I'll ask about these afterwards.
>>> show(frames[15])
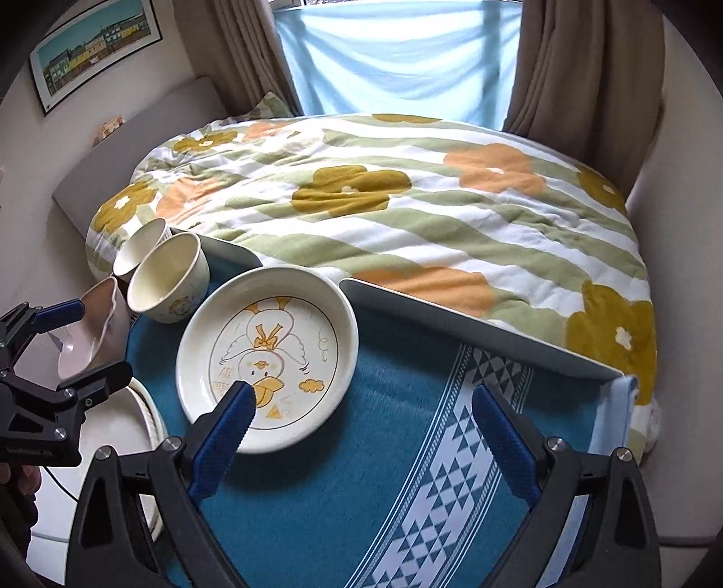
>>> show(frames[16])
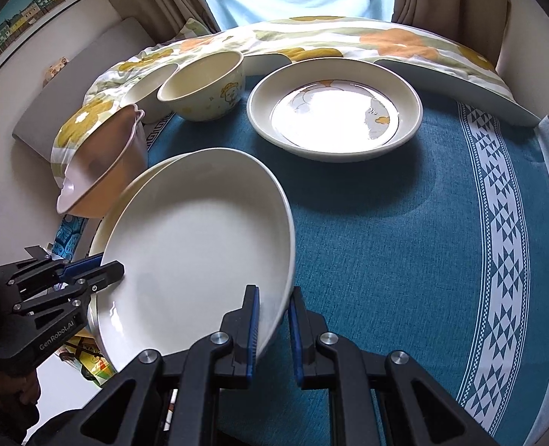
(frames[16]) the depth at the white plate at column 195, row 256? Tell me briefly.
Close to 6.2 inches.
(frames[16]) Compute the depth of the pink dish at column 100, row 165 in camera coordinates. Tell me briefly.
About 10.3 inches.
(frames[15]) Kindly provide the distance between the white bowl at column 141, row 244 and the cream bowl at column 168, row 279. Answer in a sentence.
The distance is about 4.7 inches.
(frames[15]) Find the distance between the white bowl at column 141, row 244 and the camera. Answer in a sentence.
That's 12.3 inches.
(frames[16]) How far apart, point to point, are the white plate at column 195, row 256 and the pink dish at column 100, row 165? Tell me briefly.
Approximately 9.6 inches.
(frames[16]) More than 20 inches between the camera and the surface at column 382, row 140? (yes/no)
no
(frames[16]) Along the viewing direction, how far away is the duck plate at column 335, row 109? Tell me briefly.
Somewhere near 8.1 inches.
